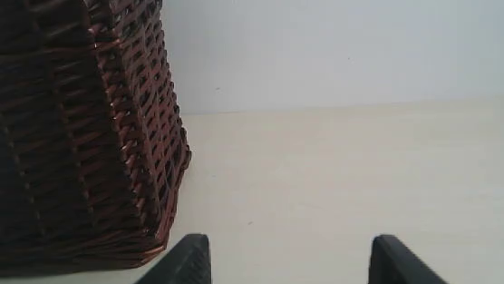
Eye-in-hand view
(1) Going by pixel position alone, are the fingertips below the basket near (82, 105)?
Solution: Yes
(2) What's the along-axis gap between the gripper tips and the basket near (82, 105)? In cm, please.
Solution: 23.4 cm
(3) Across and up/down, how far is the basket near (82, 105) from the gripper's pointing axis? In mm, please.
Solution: Left by 157 mm / down by 21 mm
